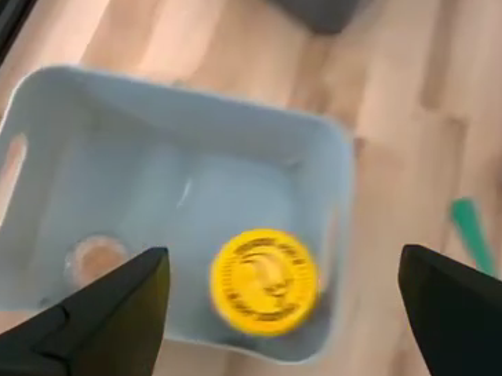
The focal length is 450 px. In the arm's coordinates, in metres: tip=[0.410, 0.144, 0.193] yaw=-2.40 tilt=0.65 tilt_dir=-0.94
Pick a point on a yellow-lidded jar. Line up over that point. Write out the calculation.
Yellow-lidded jar: pixel (264, 277)
Going straight down, the gripper lands at: (250, 291)
Error right in the picture: about 0.006 m
Error up in the picture: about 0.007 m
Picture right, in the arm's axes = (cos(yaw), sin(yaw)) = (cos(-2.40), sin(-2.40)) = (-0.737, -0.675)
Picture up, in the arm's axes = (-sin(yaw), cos(yaw)) = (0.675, -0.737)
Move = error right * picture right + error up * picture up = 0.006 * (-0.737, -0.675) + 0.007 * (0.675, -0.737) = (0.000, -0.009) m
Target = tip + move = (0.410, 0.144) + (0.000, -0.009) = (0.410, 0.135) m
Distance to move = sqrt(0.000^2 + (-0.009)^2) = 0.009 m
Lined up to begin with (within 0.02 m)? 0.009 < 0.02, so yes
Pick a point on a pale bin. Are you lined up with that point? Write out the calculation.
Pale bin: pixel (331, 175)
Going straight down, the gripper lands at: (250, 291)
Error right in the picture: about 0.056 m
Error up in the picture: about 0.074 m
Picture right, in the arm's axes = (cos(yaw), sin(yaw)) = (cos(-2.40), sin(-2.40)) = (-0.737, -0.675)
Picture up, in the arm's axes = (-sin(yaw), cos(yaw)) = (0.675, -0.737)
Move = error right * picture right + error up * picture up = 0.056 * (-0.737, -0.675) + 0.074 * (0.675, -0.737) = (0.009, -0.092) m
Target = tip + move = (0.410, 0.144) + (0.009, -0.092) = (0.419, 0.052) m
Distance to move = sqrt(0.009^2 + (-0.092)^2) = 0.092 m
Lined up (within 0.02 m)? 0.092 >= 0.02, so no
